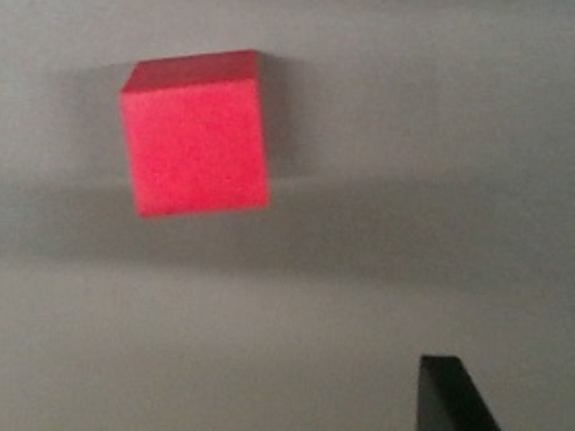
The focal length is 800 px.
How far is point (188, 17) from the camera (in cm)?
22.0
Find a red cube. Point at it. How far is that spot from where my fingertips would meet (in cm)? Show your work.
Where the fingertips would meet: pixel (184, 405), depth ≈ 16.4 cm
Red cube: pixel (190, 110), depth ≈ 19.0 cm
Forward = object depth − fingertip depth = 19.0 − 16.4 = 2.6 cm
Right of the fingertips ≈ 0.0 cm
Down from the fingertips ≈ -6.1 cm
Straight-line distance = √(forward² + right² + down²) = √(2.6² + 0.0² + (-6.1)²) = 6.6 cm
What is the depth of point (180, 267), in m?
0.24
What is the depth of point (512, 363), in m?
0.24
